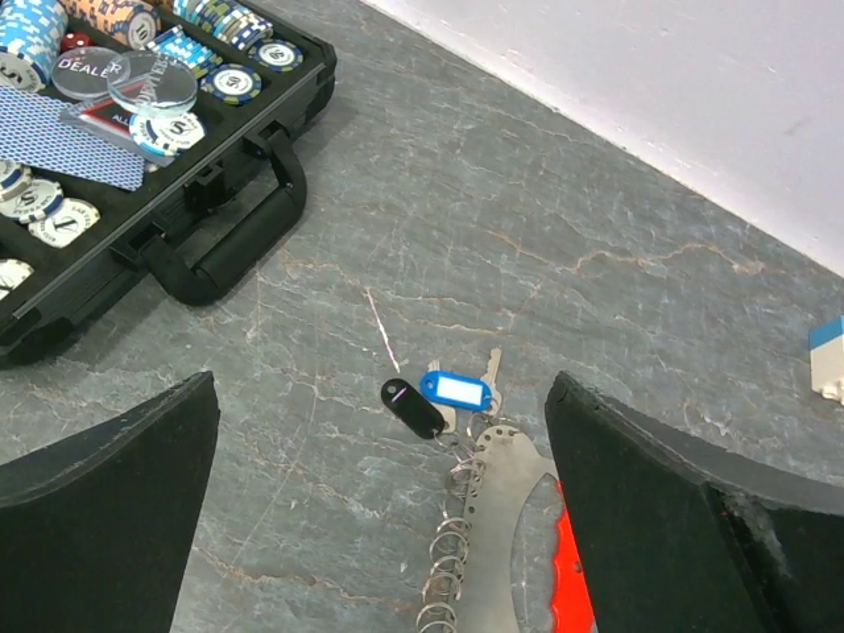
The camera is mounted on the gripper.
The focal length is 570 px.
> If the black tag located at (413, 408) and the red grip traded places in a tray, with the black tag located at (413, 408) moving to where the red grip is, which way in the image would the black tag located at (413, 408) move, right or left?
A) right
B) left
A
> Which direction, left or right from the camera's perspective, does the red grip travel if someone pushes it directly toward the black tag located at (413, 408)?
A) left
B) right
A
